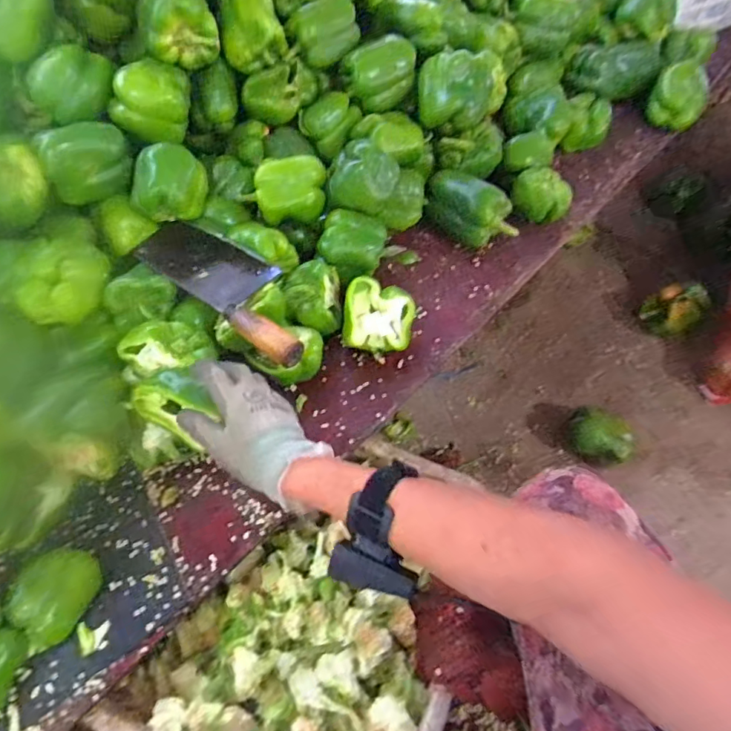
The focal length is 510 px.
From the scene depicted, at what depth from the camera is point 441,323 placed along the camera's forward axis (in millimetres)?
685

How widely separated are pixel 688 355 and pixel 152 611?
1.01 m

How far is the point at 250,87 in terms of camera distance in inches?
26.34

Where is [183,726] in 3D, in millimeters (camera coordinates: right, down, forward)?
(-167, 326, 473)

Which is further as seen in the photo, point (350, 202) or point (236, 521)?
point (350, 202)

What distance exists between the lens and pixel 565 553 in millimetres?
324

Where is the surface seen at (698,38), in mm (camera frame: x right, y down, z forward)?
(658, -652, 1027)

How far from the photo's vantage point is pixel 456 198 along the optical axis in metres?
0.74

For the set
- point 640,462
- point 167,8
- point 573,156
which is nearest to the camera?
point 167,8

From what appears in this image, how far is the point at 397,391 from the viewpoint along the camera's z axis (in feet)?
2.05

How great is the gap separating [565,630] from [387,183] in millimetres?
525

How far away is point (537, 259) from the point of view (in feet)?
2.54

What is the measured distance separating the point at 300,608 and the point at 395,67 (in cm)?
71.2

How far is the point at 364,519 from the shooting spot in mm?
398

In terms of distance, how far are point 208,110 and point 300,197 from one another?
0.21 metres

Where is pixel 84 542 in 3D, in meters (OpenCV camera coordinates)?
(-0.295, 0.184, 0.527)

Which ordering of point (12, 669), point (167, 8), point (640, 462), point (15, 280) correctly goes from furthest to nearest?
point (640, 462)
point (167, 8)
point (15, 280)
point (12, 669)

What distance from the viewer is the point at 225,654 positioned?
1.681 feet

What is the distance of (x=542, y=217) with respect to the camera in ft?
2.50

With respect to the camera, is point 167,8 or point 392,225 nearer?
point 167,8

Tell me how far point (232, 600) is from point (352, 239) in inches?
17.54

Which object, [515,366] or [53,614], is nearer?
[53,614]

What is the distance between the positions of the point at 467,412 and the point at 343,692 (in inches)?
22.03
